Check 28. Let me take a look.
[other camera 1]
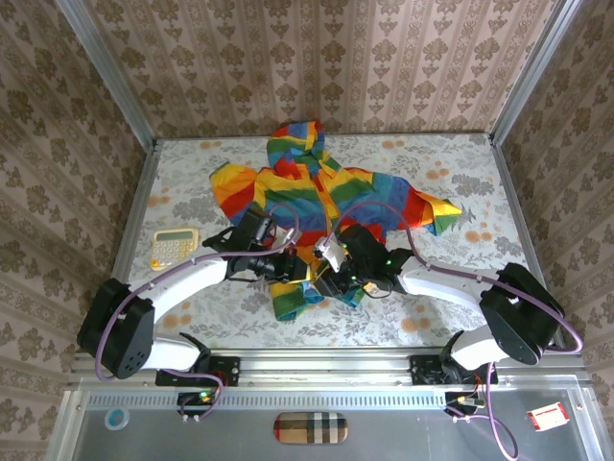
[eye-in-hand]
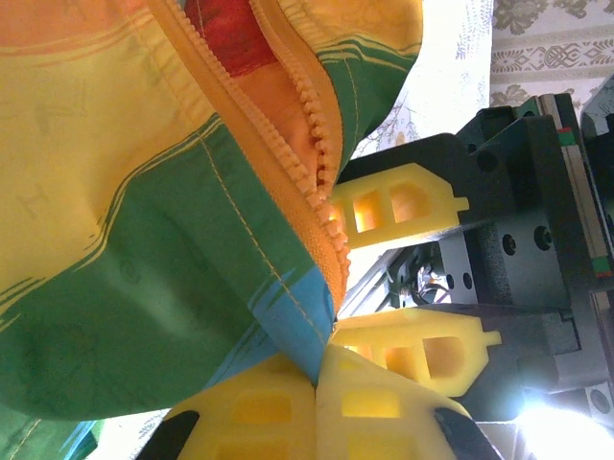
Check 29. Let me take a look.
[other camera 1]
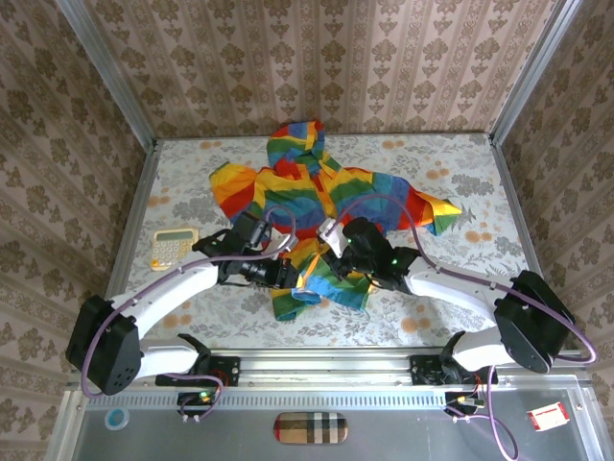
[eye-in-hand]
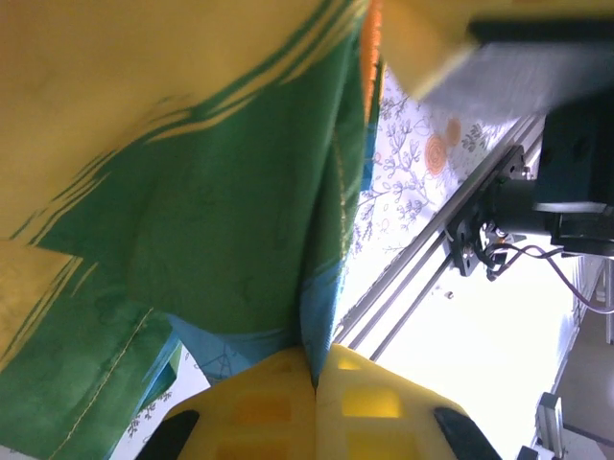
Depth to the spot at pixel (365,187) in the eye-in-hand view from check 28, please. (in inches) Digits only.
4
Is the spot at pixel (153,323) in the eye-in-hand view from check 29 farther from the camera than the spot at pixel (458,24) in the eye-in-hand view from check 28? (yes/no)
no
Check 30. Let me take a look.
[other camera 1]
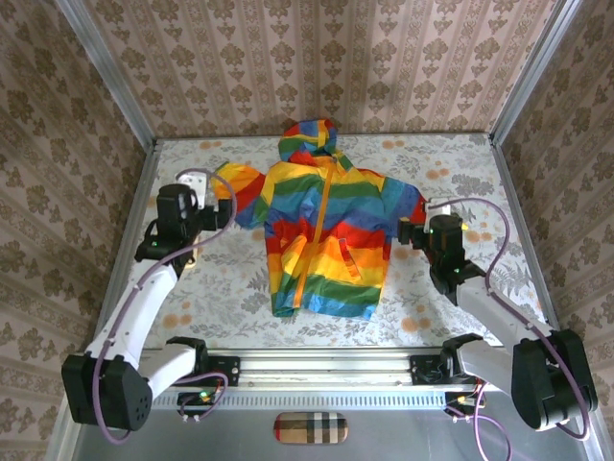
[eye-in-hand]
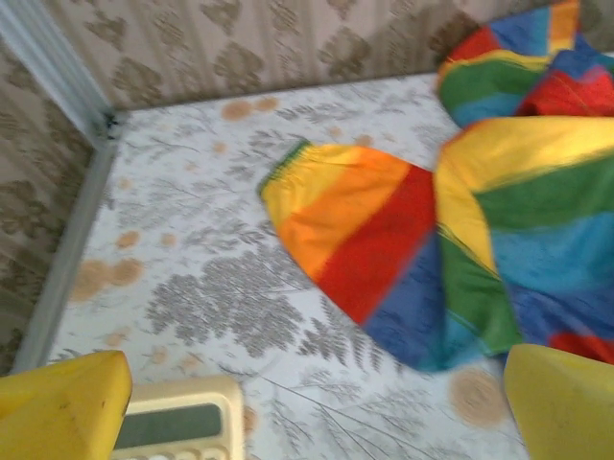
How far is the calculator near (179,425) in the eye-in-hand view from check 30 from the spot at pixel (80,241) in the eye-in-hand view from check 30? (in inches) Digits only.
10
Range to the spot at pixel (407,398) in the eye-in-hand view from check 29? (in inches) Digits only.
3
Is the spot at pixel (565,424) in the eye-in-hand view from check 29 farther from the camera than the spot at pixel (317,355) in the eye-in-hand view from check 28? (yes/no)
yes
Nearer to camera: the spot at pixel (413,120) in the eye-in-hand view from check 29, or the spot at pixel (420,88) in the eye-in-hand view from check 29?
spot at pixel (420,88) in the eye-in-hand view from check 29
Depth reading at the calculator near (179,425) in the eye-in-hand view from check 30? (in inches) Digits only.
10
